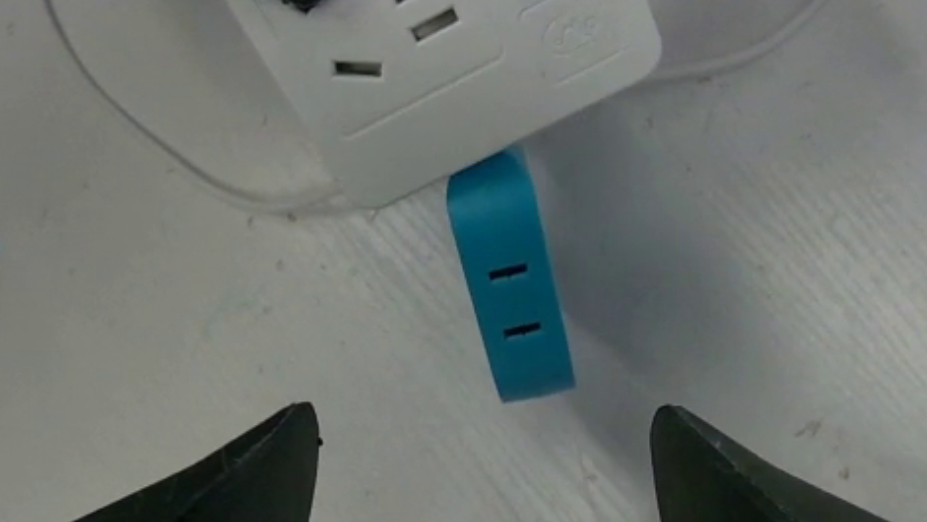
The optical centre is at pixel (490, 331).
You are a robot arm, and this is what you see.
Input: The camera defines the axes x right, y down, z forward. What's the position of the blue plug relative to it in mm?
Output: (4, -7, 136)
